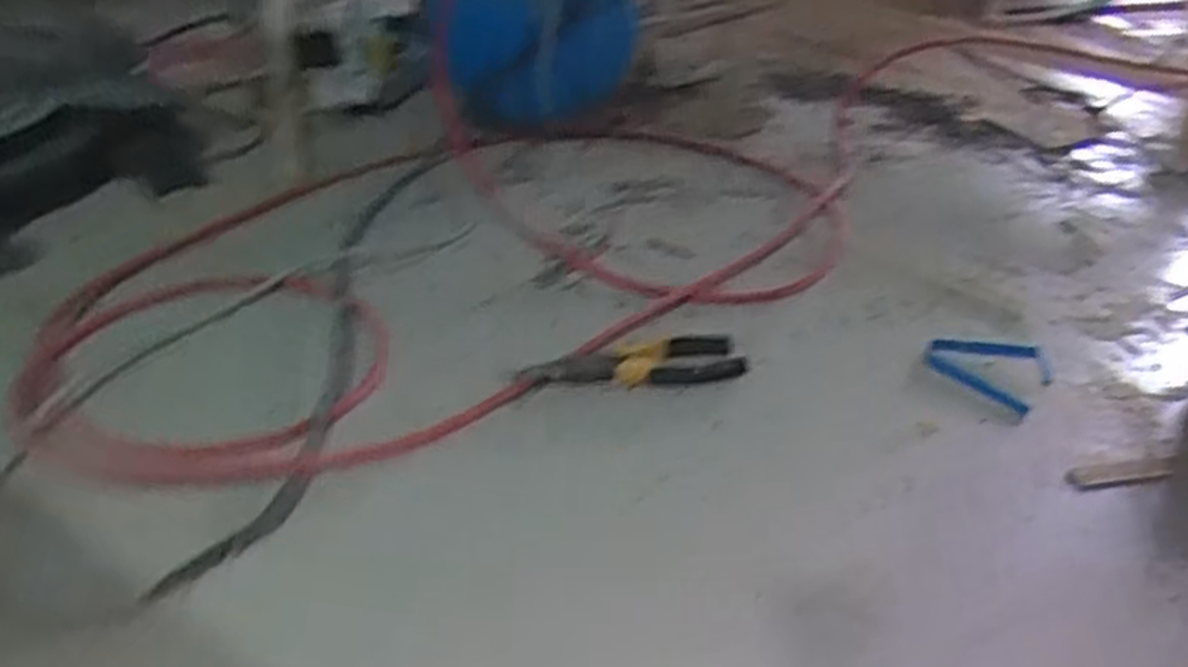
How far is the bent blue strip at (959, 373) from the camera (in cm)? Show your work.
Opposite edges: (923, 351), (1030, 408)
True size across the line of sight ≈ 10.7 cm
Apparent size = sqrt((1030 - 923)^2 + (408 - 351)^2) = 121 px
Focal length ≈ 910 px
Distance = focal length * true size / apparent size = 910 * 10.7 / 121 = 80.5 cm
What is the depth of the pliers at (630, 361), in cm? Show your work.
Opposite edges: (514, 376), (745, 357)
True size across the line of sight ≈ 18.9 cm
Apparent size = sqrt((745 - 514)^2 + (376 - 357)^2) = 232 px
Distance = focal length * true size / apparent size = 910 * 18.9 / 232 = 74.1 cm
